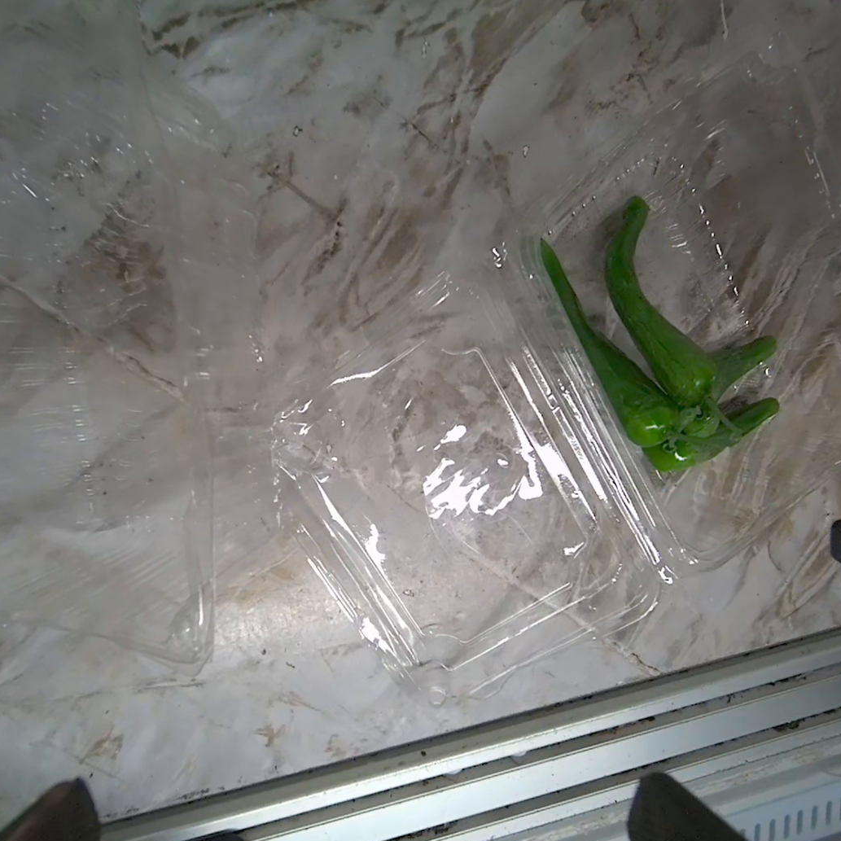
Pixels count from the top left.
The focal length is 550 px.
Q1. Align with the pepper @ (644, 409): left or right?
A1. Right

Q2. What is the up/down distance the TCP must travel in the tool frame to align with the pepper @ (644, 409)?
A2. Up: 0.6cm

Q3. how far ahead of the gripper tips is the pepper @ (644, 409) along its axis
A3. Around 17.9cm

